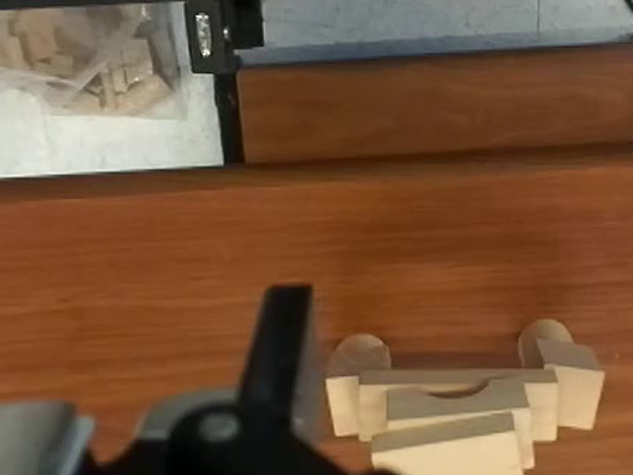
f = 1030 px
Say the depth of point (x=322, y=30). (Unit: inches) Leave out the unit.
48.6

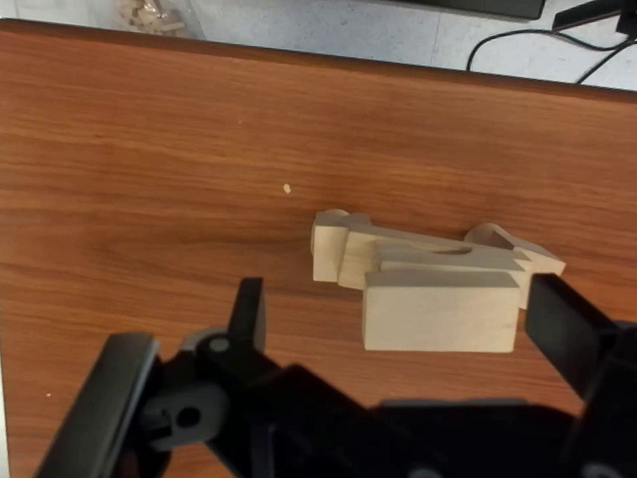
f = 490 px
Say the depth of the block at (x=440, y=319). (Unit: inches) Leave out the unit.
7.4

